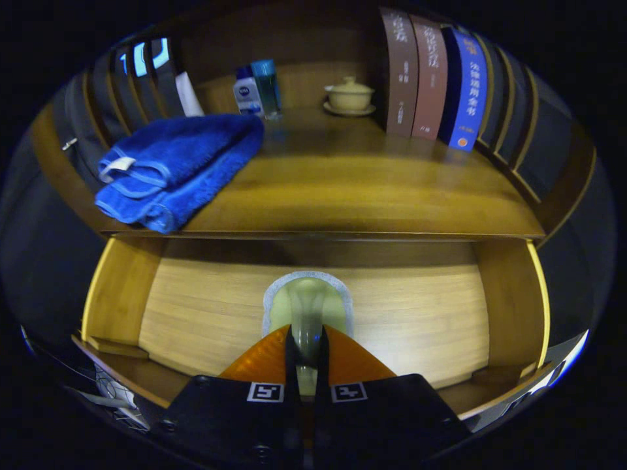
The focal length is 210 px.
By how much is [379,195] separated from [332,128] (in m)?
0.17

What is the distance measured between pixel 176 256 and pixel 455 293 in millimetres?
407

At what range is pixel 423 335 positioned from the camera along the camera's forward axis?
7.83 inches

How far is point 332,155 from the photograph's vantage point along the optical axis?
21.8 cm

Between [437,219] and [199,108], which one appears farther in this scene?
[199,108]

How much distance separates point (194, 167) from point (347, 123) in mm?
229

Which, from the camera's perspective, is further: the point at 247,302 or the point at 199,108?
the point at 199,108

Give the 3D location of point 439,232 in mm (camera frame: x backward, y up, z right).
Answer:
(-143, 4, 96)

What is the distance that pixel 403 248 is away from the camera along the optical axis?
0.27m

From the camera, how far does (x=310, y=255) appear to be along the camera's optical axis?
0.894ft

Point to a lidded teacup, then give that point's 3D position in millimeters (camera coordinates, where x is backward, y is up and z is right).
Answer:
(349, 94), at (-249, 240, 54)

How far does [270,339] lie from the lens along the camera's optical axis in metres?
0.11

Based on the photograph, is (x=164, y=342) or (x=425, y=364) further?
(x=164, y=342)

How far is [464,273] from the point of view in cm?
23.8

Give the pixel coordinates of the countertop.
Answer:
(343, 189)

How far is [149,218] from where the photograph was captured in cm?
15.4

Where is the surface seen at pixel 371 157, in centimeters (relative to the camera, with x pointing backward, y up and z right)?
(-21.2, 9.6, 6.2)

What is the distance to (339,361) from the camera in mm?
89

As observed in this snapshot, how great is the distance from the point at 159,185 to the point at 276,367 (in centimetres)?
18.8

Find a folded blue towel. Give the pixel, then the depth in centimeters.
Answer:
(173, 166), 14.4 centimeters
